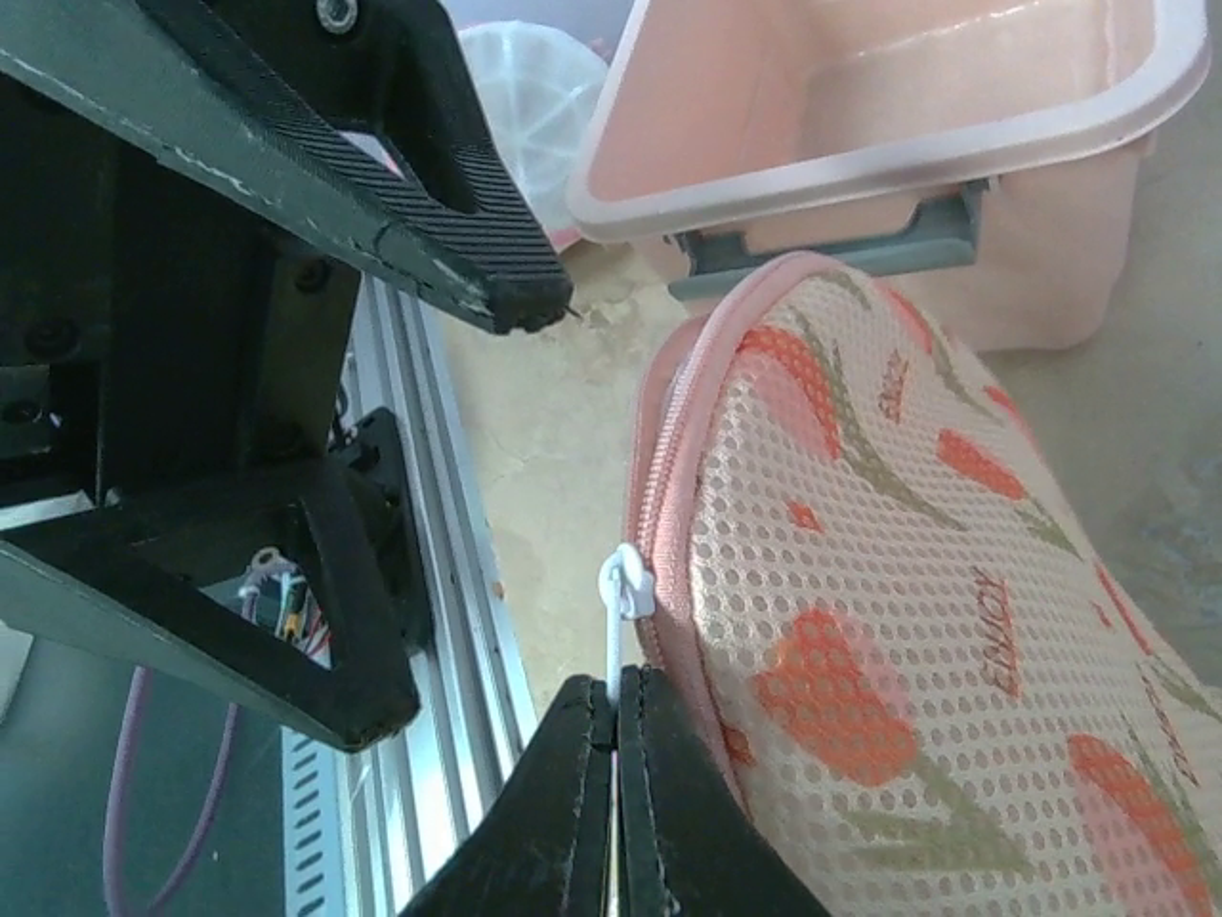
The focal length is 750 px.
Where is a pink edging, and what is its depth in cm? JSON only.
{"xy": [659, 488], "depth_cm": 10.4}
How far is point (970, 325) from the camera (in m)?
0.317
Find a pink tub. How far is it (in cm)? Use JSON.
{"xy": [944, 144], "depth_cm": 22.6}
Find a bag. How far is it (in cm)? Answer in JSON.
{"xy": [936, 705], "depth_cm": 10.7}
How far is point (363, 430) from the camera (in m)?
0.538
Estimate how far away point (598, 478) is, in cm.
42.4
